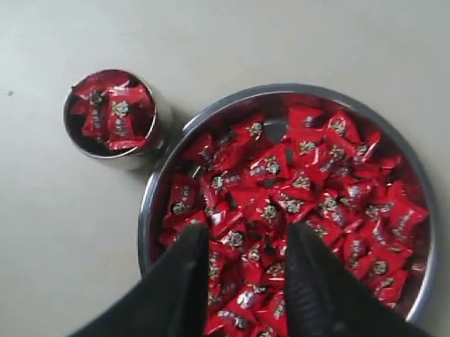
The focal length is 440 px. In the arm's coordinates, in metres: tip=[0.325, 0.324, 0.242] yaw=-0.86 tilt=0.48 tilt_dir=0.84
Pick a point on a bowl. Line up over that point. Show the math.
Bowl: at (272, 99)
Spot straight below the gripper: (264, 213)
Error right in the image: about 0.006 m
Error up in the image: about 0.094 m
Image right, in the arm's axes = (cos(yaw), sin(yaw)) = (cos(-0.86), sin(-0.86)) = (0.652, -0.758)
Image up, in the arm's axes = (-sin(yaw), cos(yaw)) = (0.758, 0.652)
Move = error right * image right + error up * image up = 0.006 * (0.652, -0.758) + 0.094 * (0.758, 0.652) = (0.075, 0.057) m
New position = tip + move = (0.325, 0.324) + (0.075, 0.057) = (0.400, 0.381) m
Distance to move = sqrt(0.075^2 + 0.057^2) = 0.094 m
Lined up before the move (within 0.02 m)? 0.094 >= 0.02, so no
